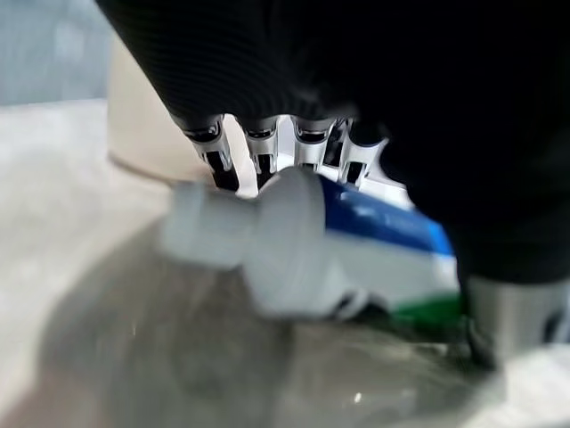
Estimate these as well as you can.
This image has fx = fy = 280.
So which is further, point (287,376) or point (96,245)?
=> Point (96,245)
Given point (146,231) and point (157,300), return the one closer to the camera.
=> Point (157,300)
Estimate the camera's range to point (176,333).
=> 13.3 centimetres
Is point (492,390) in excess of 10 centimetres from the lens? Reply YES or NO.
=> YES
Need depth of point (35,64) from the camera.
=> 38.1 centimetres
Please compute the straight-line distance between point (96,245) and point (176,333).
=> 7.1 centimetres
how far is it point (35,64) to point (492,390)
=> 61.1 centimetres
